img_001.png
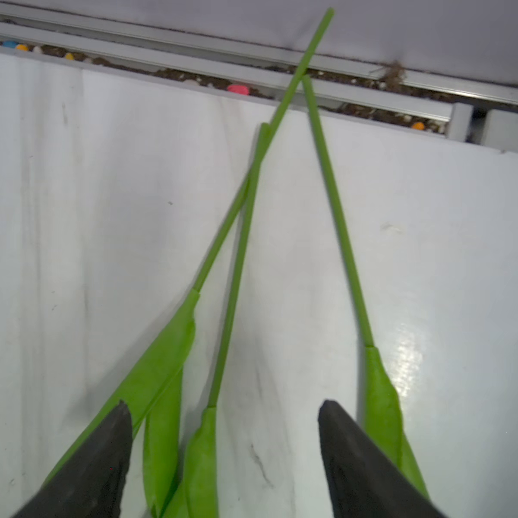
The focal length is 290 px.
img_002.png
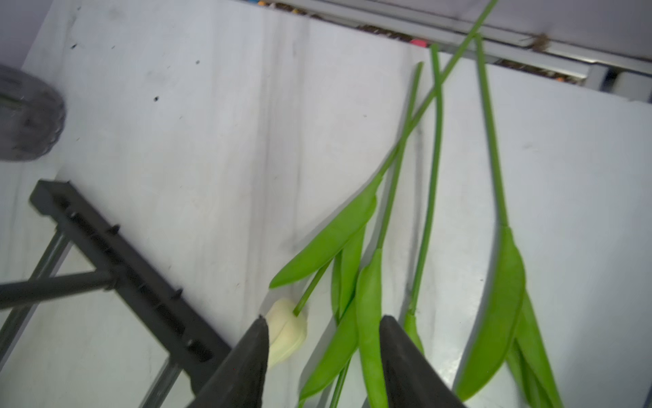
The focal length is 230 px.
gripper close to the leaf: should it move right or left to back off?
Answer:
left
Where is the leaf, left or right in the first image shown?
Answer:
left
